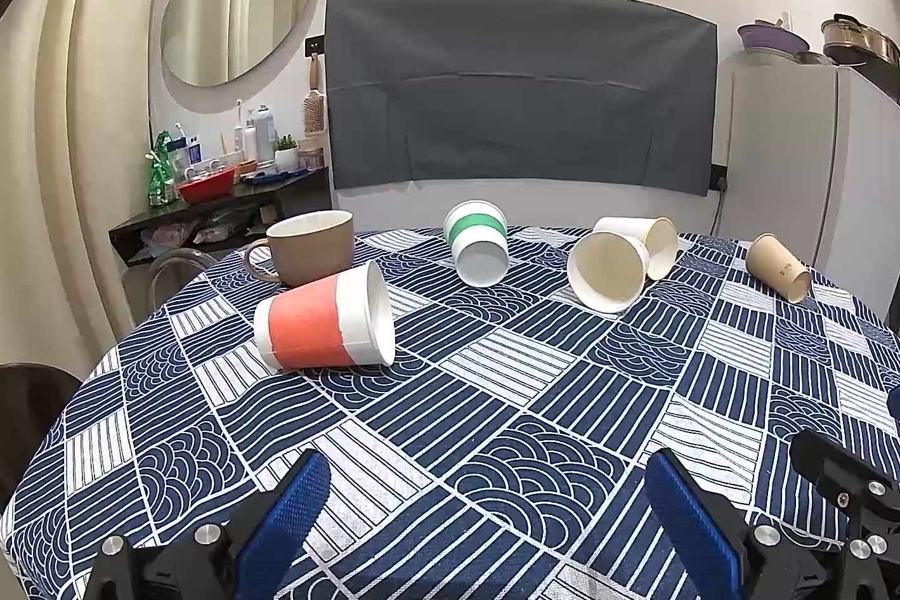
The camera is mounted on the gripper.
Operator: How far away does the brown mug at column 312, row 245 sit from the point where this was shot, in cm?
Robot: 36.0 cm.
Operator: How wide do my fingers need to spread to hold the green-banded paper cup at column 474, row 226, in cm?
Robot: 5.7 cm.
Operator: What's farther from the viewpoint: the green-banded paper cup at column 474, row 226 or the orange-banded paper cup at column 336, row 320?
Robot: The green-banded paper cup.
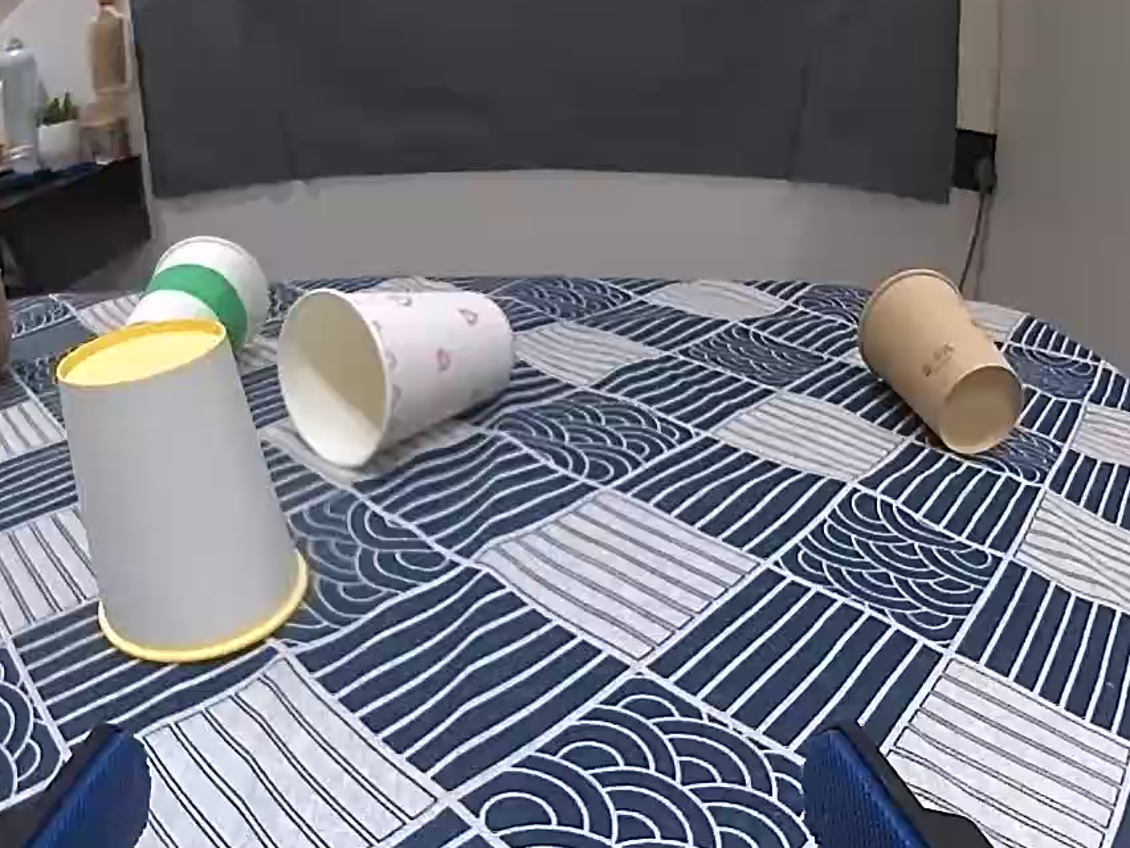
Operator: How far away does the yellow-rimmed cup at column 199, row 569 sit from the point where this was shot, in cm?
Robot: 23.5 cm.
Operator: How wide do my fingers need to spread to hold the white cup at column 368, row 365, in cm?
Robot: 6.3 cm.
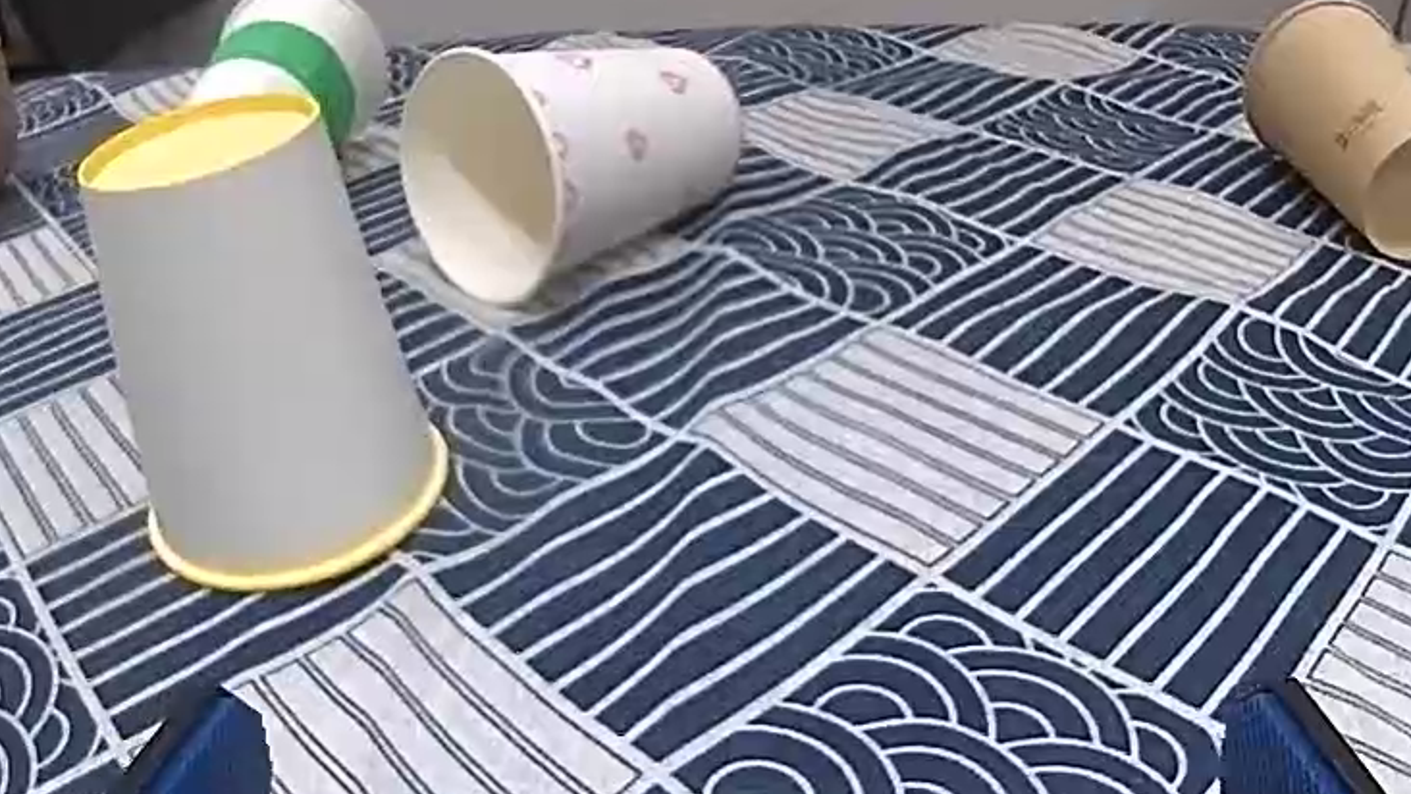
Operator: How far away does the tan cup at column 1336, row 93 sit from the point where this was shot, in cm?
Robot: 35.8 cm.
